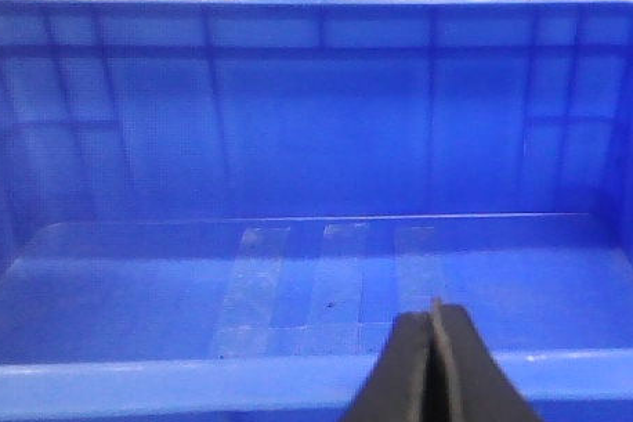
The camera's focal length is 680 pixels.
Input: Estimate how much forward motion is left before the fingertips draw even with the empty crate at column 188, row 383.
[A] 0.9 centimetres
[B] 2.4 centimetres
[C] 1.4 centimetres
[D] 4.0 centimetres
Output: [B]
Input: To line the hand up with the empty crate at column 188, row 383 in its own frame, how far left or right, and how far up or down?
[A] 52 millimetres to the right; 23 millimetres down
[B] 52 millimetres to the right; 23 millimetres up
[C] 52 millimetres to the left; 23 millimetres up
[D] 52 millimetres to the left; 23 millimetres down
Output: [D]
